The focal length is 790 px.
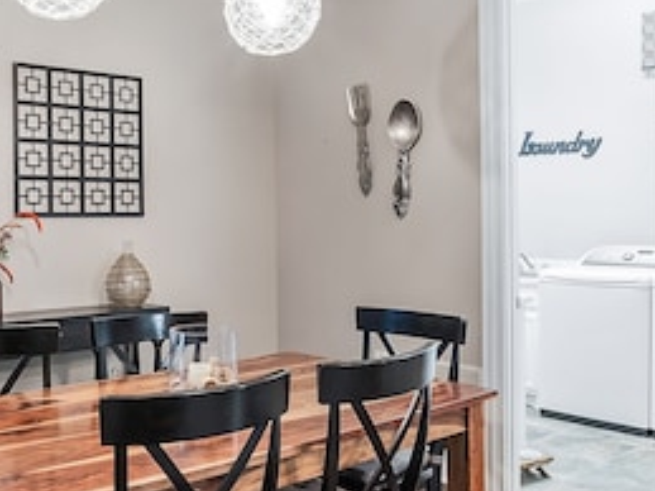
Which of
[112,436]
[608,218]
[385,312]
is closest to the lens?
[112,436]

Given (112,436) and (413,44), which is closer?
(112,436)

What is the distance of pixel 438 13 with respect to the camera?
163 inches

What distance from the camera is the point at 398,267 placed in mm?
4355

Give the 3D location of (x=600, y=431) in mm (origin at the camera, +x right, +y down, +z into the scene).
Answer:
(1602, 1121, 5358)

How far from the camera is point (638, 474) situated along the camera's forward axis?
452 cm

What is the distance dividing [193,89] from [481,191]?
1.70 meters

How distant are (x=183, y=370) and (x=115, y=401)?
87 centimetres

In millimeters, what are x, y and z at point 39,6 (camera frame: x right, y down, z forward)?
(-863, -722, 2218)

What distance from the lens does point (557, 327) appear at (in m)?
5.60

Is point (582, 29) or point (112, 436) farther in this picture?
point (582, 29)

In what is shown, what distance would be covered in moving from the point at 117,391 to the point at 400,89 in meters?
2.45

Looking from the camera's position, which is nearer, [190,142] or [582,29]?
[190,142]

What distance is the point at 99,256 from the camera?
13.3 ft

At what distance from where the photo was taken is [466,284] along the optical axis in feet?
13.4

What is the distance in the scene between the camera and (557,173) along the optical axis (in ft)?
21.5

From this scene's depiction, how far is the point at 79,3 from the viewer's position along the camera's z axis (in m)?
2.25

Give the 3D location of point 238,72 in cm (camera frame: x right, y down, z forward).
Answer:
(-55, -106, 474)

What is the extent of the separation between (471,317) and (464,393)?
4.42 ft

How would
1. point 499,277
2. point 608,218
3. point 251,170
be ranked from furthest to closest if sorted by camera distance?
point 608,218 → point 251,170 → point 499,277

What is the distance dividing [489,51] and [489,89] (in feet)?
0.59

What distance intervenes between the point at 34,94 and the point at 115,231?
859 mm

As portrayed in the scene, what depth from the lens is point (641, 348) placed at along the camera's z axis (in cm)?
522
